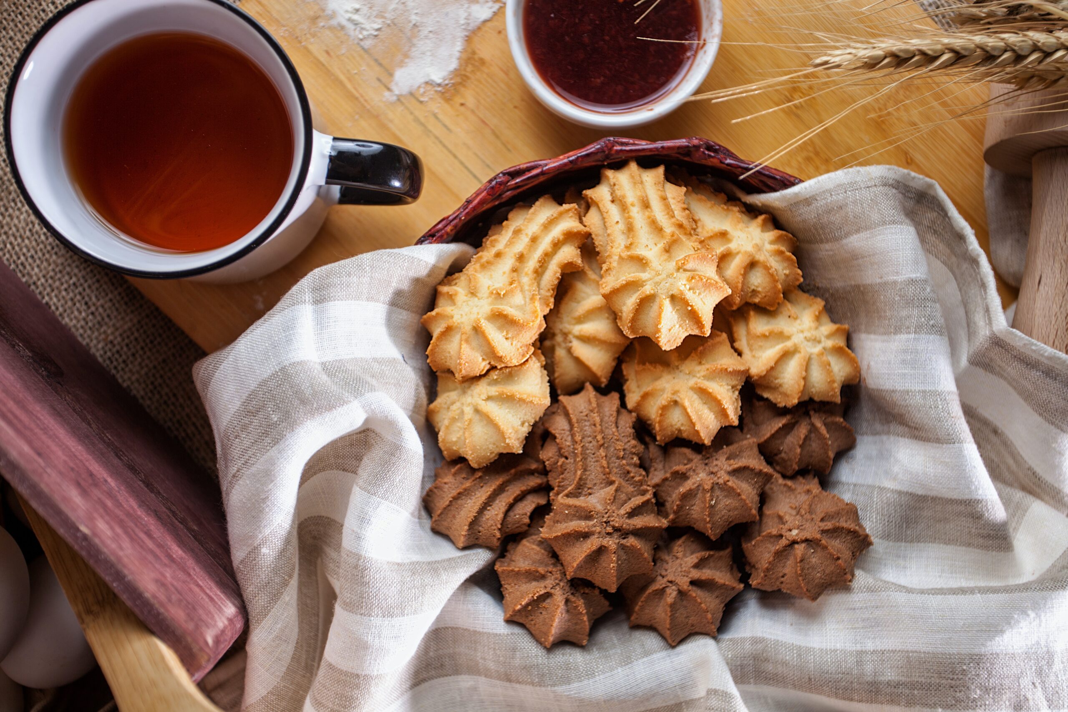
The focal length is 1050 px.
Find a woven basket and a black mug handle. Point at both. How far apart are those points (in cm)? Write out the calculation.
Woven basket: pixel (590, 169), depth ≈ 38.1 cm
Black mug handle: pixel (374, 173), depth ≈ 35.2 cm
Difference across the image ≈ 7.4 cm
Depth difference = 38.1 − 35.2 = 2.9 cm
Distance = √(difference across the image² + depth difference²) = √(7.4² + 2.9²) = 7.9 cm
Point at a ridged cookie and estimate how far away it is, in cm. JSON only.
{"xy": [653, 257], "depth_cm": 35.9}
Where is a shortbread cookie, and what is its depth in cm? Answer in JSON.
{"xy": [599, 491], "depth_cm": 35.8}
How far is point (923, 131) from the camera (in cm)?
40.0
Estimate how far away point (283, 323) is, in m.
0.355
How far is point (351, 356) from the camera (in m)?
0.357
